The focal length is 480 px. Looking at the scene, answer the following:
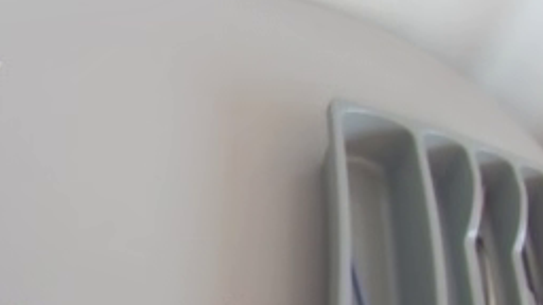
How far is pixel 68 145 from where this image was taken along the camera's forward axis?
1.265ft

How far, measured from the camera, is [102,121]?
413mm

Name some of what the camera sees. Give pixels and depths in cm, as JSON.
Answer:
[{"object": "organizer", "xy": [376, 225], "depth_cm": 42.7}]

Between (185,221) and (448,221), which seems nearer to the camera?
(185,221)

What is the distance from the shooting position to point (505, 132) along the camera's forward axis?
24.14 inches

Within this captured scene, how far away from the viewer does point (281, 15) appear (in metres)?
0.619

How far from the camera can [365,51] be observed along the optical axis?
24.43 inches

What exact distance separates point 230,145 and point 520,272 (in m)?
0.310

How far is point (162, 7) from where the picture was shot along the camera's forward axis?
56.1 centimetres

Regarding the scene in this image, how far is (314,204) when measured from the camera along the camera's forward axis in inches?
16.58

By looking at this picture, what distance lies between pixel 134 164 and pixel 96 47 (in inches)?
6.56

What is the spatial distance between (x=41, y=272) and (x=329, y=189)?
229 mm

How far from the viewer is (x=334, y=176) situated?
0.379m

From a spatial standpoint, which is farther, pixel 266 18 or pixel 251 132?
pixel 266 18

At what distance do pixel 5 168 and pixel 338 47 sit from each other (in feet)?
1.383

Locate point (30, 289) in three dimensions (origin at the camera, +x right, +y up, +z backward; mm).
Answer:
(-163, -95, -293)

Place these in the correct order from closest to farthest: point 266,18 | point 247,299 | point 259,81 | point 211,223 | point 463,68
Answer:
1. point 247,299
2. point 211,223
3. point 259,81
4. point 266,18
5. point 463,68

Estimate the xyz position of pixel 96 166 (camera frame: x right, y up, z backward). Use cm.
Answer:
(-14.3, -1.1, -37.9)
